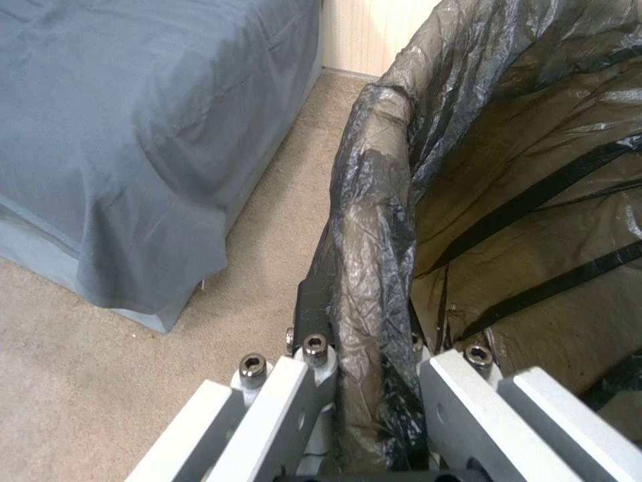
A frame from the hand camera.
Question: Is point 253,252 more distant from the camera than 30 centimetres? True or false?
Answer: true

Question: camera to point 108,340 distance pls
Answer: 59.4 centimetres

Question: What is the distance between the camera and point 319,41?
Answer: 100.2 centimetres

Question: Camera distance of point 55,131?
Answer: 38.8 centimetres

Question: Estimate the true distance between point 42,139 and point 108,340.
Answer: 31.6 centimetres

